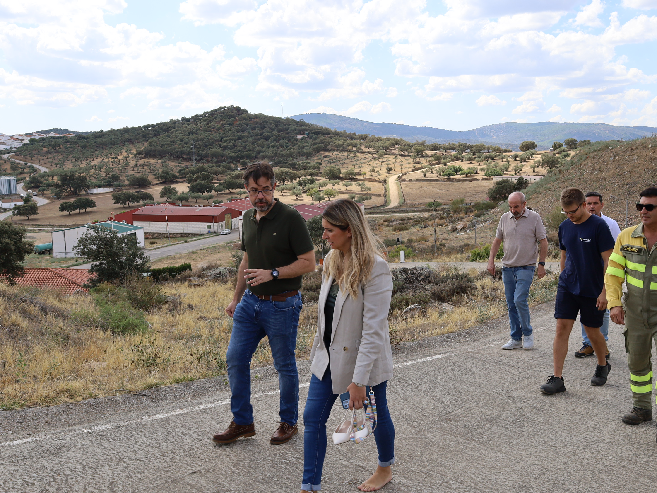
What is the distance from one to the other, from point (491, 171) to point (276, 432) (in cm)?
6987

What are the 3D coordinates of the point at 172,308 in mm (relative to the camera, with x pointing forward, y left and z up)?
(16302, 4559, -1813)

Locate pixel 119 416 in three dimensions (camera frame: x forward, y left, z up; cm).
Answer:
(485, 182, -149)

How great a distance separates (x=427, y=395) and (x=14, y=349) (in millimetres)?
5311

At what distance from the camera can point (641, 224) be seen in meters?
4.32

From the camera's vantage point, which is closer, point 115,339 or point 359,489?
point 359,489

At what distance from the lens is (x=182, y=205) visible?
244 ft

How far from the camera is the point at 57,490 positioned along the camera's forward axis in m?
3.53

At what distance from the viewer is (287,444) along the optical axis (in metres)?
4.26

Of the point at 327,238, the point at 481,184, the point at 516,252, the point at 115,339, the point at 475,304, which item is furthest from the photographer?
the point at 481,184

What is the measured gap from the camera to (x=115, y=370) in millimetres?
6314

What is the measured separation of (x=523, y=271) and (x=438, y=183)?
66672 mm

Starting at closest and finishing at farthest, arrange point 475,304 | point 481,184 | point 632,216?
point 475,304 < point 632,216 < point 481,184

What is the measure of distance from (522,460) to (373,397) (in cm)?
149

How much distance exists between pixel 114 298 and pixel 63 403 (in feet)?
38.7

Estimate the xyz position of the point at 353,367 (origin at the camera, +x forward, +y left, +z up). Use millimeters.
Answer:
(3191, -149, -707)

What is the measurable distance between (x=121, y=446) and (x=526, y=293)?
16.4 ft

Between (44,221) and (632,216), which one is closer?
(632,216)

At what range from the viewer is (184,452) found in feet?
13.5

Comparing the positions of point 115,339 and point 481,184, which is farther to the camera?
point 481,184

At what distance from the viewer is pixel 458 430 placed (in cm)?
457

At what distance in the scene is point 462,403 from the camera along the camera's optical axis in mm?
5205

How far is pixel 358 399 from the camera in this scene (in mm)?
3068
